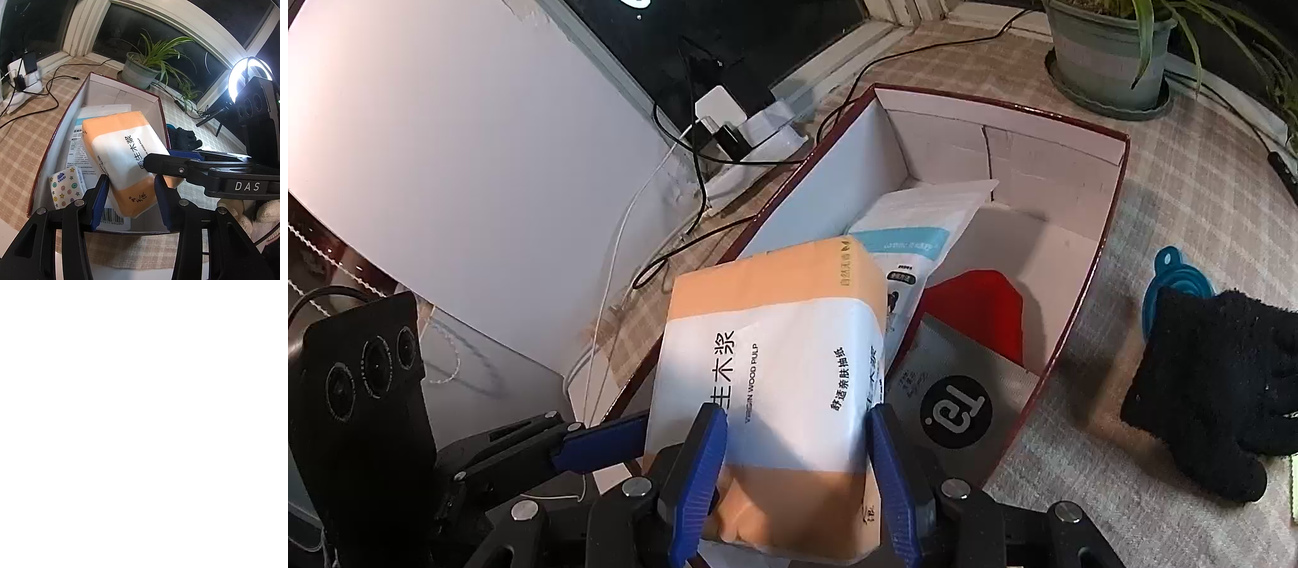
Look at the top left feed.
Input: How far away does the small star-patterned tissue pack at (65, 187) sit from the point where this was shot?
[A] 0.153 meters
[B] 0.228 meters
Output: A
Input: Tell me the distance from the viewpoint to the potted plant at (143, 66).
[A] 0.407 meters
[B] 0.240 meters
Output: A
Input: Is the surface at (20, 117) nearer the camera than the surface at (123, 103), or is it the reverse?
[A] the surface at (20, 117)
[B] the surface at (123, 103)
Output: A
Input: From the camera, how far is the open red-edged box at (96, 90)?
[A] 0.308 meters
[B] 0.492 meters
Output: A
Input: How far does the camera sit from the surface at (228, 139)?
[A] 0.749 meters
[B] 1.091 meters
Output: A
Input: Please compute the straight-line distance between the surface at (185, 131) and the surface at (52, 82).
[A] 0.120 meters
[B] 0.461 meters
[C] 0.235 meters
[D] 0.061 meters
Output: B
